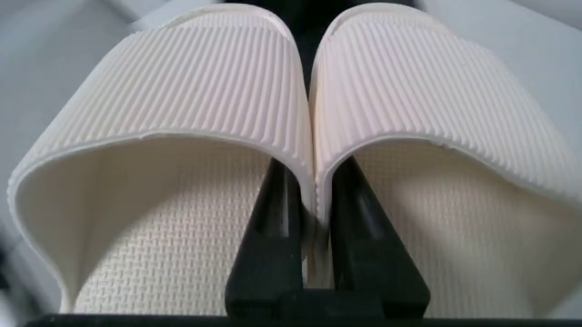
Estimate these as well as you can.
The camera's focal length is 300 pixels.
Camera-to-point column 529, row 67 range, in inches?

roughly 11.5 inches

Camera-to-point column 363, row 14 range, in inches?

roughly 6.9 inches

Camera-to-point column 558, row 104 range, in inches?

roughly 10.7 inches

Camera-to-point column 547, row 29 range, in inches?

roughly 12.3 inches

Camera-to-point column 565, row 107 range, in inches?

roughly 10.6 inches

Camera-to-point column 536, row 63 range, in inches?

roughly 11.6 inches

